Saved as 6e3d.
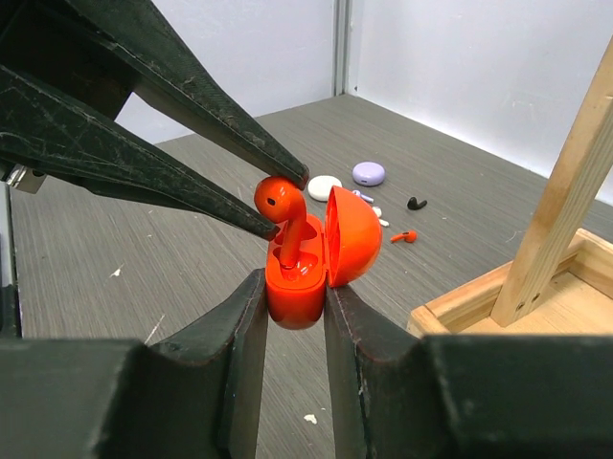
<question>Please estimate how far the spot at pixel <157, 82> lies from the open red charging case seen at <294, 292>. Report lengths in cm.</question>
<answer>approx. 7.1cm</answer>
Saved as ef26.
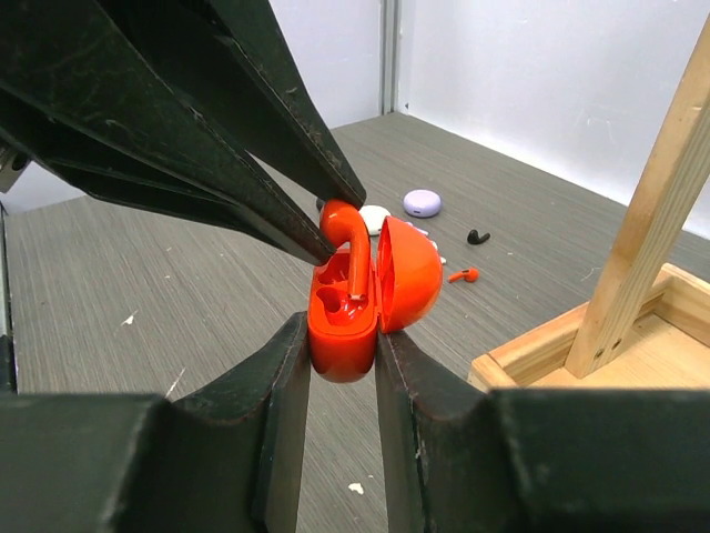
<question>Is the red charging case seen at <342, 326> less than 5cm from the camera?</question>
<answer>no</answer>
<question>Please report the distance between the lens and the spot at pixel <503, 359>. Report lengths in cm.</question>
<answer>approx. 31.2cm</answer>
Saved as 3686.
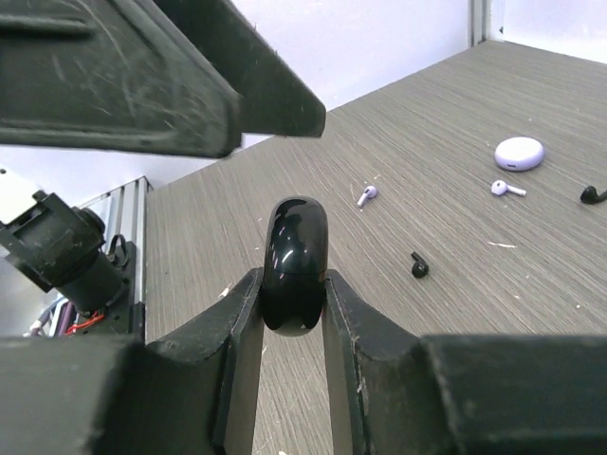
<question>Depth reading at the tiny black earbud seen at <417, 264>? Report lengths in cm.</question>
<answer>approx. 35.5cm</answer>
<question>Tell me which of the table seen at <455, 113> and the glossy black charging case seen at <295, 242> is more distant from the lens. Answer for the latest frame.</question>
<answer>the table</answer>
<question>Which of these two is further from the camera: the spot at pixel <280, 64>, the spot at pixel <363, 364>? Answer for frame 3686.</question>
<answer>the spot at pixel <280, 64></answer>
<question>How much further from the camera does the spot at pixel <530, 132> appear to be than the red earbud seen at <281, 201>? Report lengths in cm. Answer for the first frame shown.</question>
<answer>approx. 48.2cm</answer>
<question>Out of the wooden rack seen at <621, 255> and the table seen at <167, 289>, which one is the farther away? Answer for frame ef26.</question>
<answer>the table</answer>
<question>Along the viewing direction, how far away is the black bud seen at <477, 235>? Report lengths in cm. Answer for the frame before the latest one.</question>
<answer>approx. 51.3cm</answer>
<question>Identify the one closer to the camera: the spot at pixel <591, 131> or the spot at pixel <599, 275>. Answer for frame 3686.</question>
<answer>the spot at pixel <599, 275></answer>
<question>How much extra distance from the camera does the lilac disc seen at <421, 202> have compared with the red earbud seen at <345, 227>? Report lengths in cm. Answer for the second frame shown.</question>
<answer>approx. 42.5cm</answer>
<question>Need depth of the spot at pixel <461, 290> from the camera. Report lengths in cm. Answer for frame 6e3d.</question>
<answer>approx. 33.0cm</answer>
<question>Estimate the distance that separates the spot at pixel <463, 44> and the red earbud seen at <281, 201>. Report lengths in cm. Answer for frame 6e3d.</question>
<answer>approx. 67.5cm</answer>
